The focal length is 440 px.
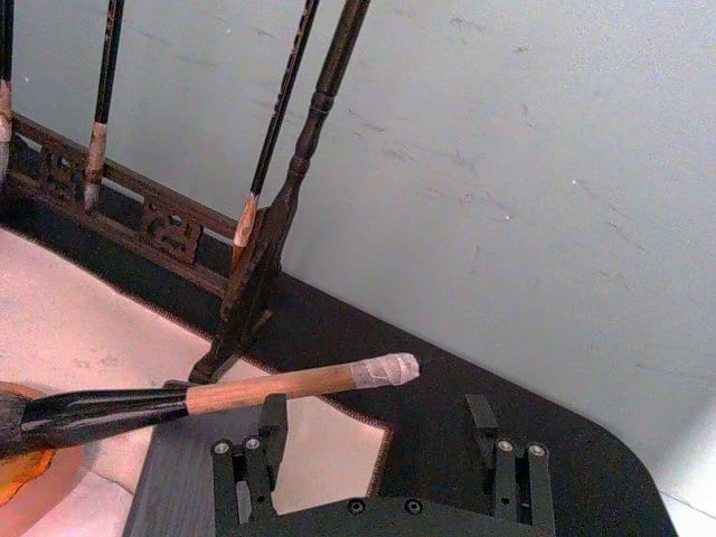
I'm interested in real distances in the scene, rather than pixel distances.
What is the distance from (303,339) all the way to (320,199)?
14.7 centimetres

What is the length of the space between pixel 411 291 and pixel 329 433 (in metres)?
0.195

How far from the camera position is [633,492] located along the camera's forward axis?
375mm

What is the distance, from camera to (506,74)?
0.370 m

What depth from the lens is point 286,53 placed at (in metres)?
0.413

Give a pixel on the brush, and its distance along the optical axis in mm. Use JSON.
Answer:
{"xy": [225, 394], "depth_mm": 218}

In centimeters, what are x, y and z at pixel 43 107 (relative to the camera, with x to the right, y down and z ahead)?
(-36.4, -18.8, 50.8)

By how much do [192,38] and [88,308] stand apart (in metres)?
0.280

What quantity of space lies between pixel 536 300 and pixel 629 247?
0.093 m

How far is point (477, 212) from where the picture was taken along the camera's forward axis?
0.417 metres

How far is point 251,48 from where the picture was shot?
420mm

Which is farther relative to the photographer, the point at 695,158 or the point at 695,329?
the point at 695,329

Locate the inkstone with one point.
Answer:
(13, 484)

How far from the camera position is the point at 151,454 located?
0.783ft

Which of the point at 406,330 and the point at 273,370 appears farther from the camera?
the point at 406,330

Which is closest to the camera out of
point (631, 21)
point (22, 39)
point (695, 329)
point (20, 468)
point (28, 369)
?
point (20, 468)

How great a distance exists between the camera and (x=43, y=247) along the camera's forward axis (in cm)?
36.8

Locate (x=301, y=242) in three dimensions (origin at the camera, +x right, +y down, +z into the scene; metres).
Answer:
(-0.059, -0.029, 0.479)

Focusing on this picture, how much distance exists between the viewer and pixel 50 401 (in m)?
0.210
